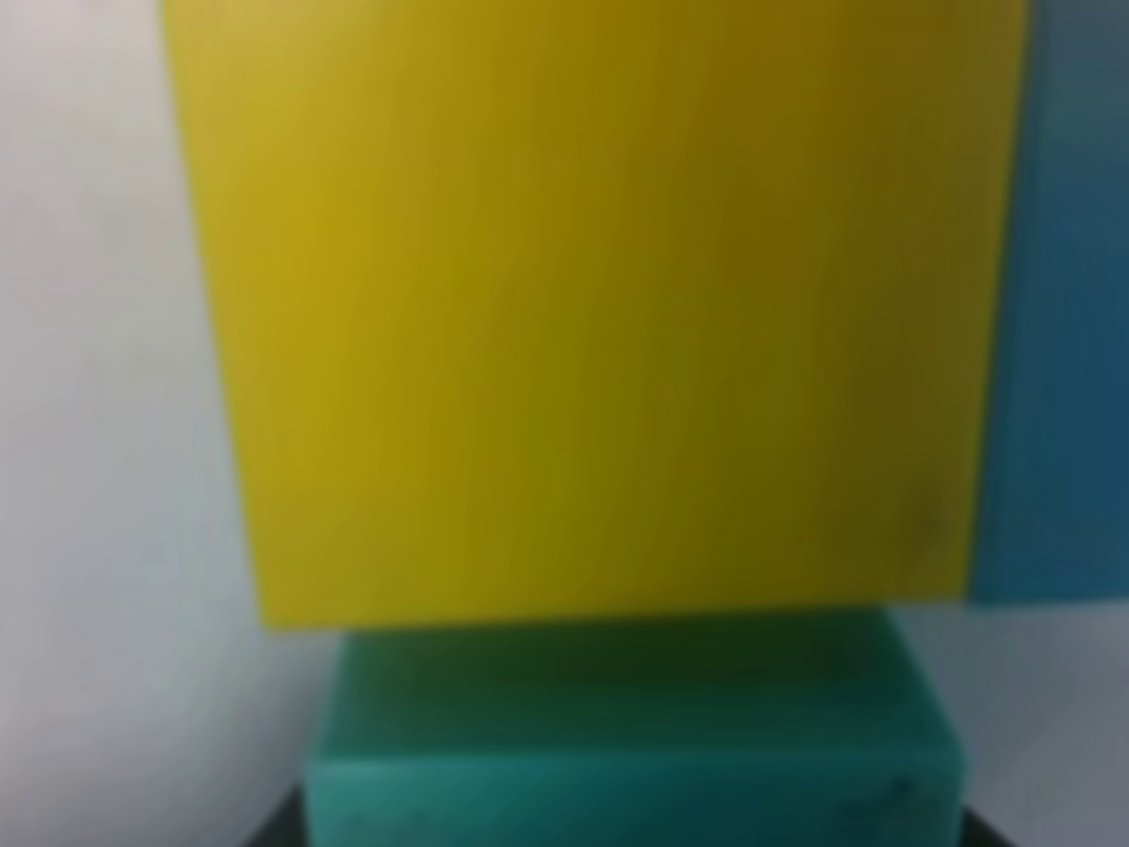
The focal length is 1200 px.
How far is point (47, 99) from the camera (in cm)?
9.7
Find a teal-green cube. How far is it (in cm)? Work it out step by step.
Position in the image: (631, 801)
Endpoints: (307, 786), (959, 786)
Span in pixels = 959 - 307 = 652 px
Real span ≈ 4.4 cm
Distance = focal length × real span / span in pixels = 1200 × 4.4 / 652 = 8.1 cm
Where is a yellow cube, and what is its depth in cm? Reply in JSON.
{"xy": [589, 303], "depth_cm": 6.9}
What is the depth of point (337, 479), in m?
0.072
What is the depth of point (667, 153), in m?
0.066
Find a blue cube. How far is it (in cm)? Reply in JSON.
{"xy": [1099, 339], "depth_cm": 7.3}
